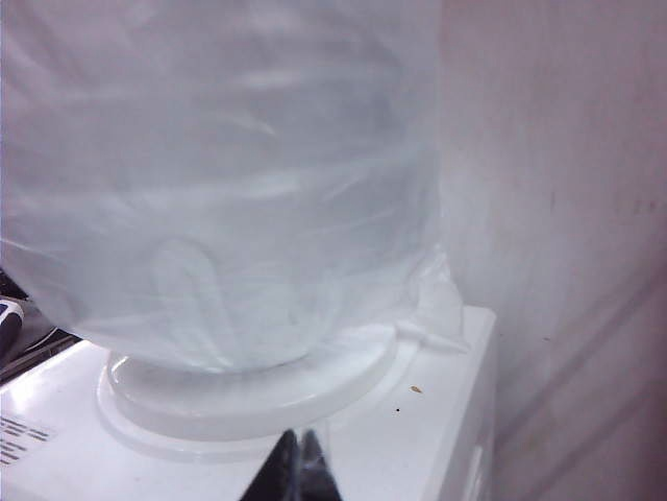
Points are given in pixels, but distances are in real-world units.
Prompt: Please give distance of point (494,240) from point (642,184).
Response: 0.110 meters.

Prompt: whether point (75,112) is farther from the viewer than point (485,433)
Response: No.

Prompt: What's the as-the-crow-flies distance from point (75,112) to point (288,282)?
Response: 0.103 meters.

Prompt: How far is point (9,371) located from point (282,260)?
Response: 0.644 meters.

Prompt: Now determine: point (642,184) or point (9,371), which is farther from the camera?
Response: Point (9,371).

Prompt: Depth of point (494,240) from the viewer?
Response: 0.395 meters.

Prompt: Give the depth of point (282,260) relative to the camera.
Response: 0.203 meters.

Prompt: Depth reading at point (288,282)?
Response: 0.209 meters.

